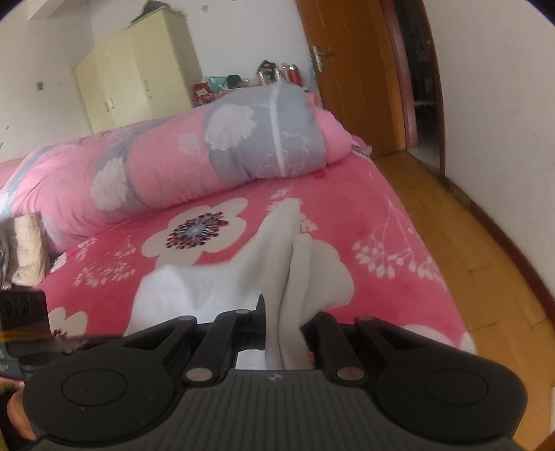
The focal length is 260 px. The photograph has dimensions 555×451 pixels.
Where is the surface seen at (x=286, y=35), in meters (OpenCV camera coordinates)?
(0.088, -1.660, 1.650)

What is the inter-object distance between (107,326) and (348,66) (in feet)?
6.651

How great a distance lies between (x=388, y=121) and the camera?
6.151ft

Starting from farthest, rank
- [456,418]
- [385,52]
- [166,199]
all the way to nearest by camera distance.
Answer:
[385,52], [166,199], [456,418]

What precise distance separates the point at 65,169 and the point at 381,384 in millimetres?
828

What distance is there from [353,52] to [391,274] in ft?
6.337

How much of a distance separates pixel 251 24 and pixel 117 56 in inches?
44.98

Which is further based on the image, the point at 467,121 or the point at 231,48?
the point at 231,48

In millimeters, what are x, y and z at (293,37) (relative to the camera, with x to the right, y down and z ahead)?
(147, -1634, 1655)

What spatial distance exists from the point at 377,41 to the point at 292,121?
184.6 cm

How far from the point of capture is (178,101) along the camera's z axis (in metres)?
1.689

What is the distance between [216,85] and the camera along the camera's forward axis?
1820mm

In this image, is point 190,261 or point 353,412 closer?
point 353,412

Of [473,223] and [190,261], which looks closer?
[190,261]

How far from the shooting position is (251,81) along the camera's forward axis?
180.8 centimetres

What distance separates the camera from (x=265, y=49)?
5.701ft

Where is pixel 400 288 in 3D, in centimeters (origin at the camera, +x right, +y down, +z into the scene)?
(13.8, 5.7, 25.8)

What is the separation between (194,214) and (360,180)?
358 mm

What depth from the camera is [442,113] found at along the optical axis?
45.62 inches

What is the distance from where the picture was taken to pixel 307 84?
1.725 metres

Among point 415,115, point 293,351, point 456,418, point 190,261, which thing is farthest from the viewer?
point 415,115

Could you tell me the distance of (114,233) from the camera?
0.574 metres

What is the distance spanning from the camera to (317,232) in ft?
1.236
